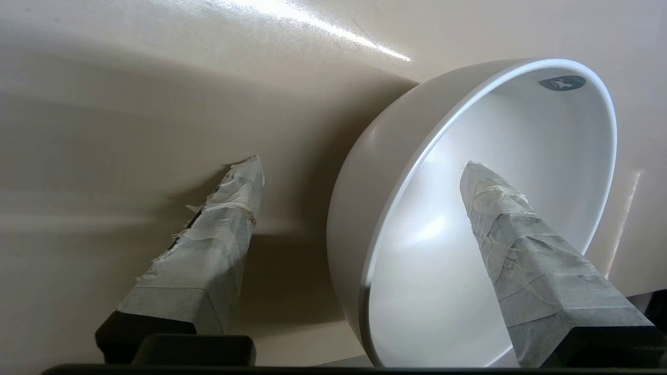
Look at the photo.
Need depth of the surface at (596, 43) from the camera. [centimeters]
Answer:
20.2
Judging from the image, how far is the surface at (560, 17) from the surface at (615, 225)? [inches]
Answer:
9.6
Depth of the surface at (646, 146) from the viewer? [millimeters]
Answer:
291
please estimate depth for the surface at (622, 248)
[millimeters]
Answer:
361
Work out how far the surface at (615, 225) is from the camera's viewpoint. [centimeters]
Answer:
32.3
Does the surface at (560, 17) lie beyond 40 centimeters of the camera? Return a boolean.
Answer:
false
